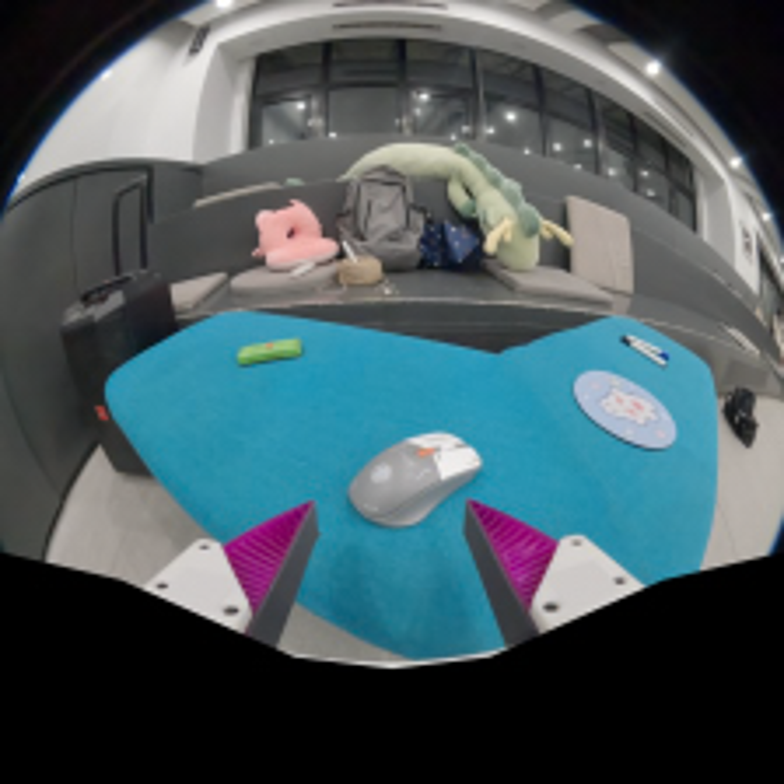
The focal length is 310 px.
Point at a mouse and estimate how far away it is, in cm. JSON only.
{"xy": [397, 488], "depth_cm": 23.4}
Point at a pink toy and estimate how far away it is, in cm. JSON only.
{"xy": [288, 239], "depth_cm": 107.1}
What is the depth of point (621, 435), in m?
0.31
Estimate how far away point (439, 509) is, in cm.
25.0
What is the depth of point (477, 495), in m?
0.26
